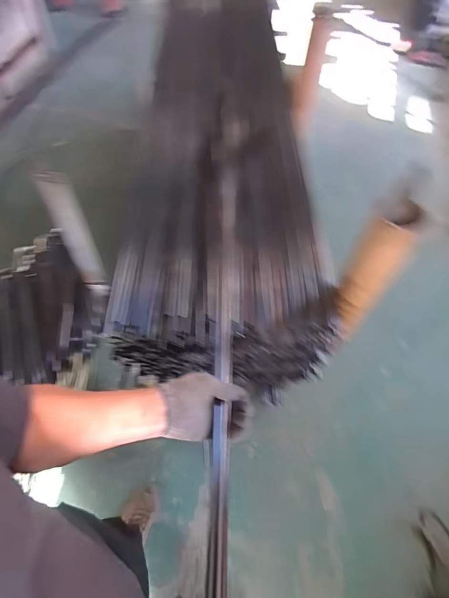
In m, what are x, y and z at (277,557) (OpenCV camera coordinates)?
(0.176, 0.866, 1.166)

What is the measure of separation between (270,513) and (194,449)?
357 millimetres

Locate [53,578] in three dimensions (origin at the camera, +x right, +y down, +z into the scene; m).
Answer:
(-0.134, 0.219, 0.273)

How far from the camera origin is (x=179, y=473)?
52.71 inches

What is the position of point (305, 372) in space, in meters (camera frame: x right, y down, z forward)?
(0.218, 0.197, 0.938)

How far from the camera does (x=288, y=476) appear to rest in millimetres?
1315

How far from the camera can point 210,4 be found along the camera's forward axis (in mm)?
2162

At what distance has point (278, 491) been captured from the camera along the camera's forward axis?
1.286 m

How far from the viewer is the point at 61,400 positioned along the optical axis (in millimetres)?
446

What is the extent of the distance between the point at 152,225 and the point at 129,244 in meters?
0.175

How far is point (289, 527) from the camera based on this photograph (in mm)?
1213

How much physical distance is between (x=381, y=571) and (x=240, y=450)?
0.581 m

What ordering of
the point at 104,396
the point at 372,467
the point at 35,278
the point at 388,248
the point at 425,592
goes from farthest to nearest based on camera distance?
the point at 372,467, the point at 425,592, the point at 35,278, the point at 388,248, the point at 104,396

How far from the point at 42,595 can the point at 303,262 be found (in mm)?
906

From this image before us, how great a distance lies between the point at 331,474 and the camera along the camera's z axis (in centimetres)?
134.4

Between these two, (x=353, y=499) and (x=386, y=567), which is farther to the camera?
(x=353, y=499)

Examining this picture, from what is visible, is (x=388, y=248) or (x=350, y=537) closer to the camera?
(x=388, y=248)

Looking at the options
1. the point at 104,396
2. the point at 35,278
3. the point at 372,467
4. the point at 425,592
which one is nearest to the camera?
the point at 104,396

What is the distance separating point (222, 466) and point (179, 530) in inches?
33.75

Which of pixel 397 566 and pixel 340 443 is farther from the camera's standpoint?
pixel 340 443

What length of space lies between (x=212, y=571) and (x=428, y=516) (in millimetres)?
1063

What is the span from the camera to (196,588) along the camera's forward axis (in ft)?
3.627

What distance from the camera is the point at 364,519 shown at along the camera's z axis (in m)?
1.223
